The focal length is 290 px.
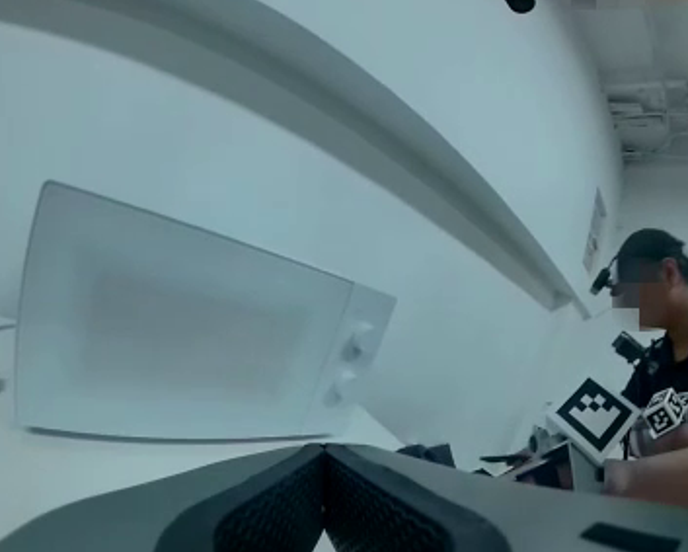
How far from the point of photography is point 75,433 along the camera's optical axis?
0.735ft

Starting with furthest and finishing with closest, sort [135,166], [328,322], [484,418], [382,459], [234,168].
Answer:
[484,418] > [234,168] > [135,166] > [328,322] > [382,459]

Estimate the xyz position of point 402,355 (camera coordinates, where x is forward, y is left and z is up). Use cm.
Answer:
(106.3, -22.1, -29.6)

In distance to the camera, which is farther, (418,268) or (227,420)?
(418,268)

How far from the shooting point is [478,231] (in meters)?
1.21

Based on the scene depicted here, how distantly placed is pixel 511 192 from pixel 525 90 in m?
0.45

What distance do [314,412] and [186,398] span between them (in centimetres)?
18.9

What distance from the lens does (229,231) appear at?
0.66 meters

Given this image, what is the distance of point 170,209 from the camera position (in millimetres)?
581

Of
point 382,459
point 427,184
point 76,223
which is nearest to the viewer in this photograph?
point 382,459

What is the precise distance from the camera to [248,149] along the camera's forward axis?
65.9 centimetres

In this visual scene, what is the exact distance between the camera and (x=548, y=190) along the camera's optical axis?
1.22 m

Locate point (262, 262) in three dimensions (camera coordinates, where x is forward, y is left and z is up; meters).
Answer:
(0.311, 0.089, 0.016)

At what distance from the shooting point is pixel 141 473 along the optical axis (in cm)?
22.8

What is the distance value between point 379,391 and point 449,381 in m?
0.44

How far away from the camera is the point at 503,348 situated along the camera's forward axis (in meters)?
1.53

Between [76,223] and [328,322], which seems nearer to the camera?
[76,223]

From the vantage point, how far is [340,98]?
2.484ft

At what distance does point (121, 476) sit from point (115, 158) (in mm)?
597

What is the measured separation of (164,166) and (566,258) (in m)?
1.88

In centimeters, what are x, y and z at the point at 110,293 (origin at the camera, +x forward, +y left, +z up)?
(22.2, 21.3, -1.3)

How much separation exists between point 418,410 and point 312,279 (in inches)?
42.53

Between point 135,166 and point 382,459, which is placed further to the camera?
point 135,166
